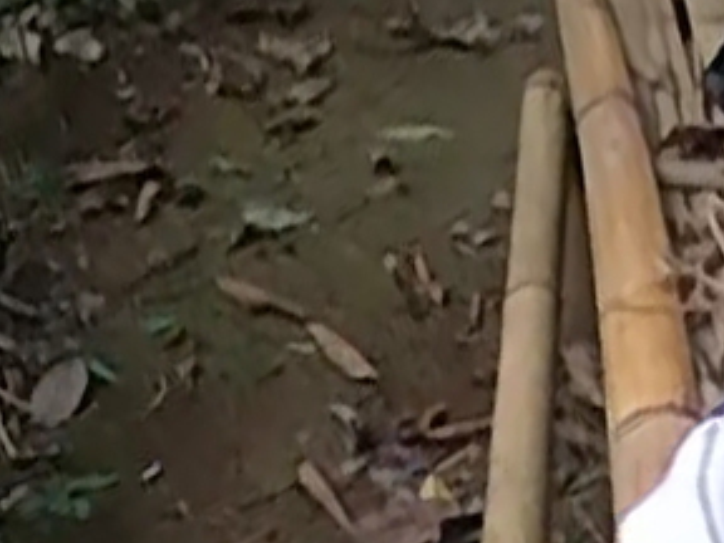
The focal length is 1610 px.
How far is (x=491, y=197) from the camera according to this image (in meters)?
2.617

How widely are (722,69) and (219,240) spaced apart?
40.91 inches

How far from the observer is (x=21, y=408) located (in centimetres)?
191.6

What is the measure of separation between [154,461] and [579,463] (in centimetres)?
47.9

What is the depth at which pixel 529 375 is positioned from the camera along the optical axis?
1.437 metres

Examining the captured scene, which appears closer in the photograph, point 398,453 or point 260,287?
point 398,453

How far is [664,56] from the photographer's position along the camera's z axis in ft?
5.619

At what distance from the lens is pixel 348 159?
276.4cm

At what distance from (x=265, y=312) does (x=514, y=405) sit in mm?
858

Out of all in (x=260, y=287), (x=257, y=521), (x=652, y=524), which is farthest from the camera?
(x=260, y=287)

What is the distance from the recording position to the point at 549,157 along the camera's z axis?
72.15 inches

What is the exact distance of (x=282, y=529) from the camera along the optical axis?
5.738ft

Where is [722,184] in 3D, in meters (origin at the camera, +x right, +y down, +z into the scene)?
(0.309, -0.074, 1.448)

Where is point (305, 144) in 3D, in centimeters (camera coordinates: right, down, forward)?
(-9.9, -22.0, 281.3)

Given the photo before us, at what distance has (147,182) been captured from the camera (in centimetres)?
265.5

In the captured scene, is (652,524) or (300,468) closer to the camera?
(652,524)

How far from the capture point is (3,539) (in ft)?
5.537

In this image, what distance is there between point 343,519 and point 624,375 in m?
0.722

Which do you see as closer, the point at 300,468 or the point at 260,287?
the point at 300,468

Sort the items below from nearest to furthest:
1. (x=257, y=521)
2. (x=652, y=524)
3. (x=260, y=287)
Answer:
(x=652, y=524) < (x=257, y=521) < (x=260, y=287)

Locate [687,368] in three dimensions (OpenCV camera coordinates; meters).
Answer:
(0.215, 0.065, 1.111)

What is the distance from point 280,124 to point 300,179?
0.258 m

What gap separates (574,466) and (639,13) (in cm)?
49.3
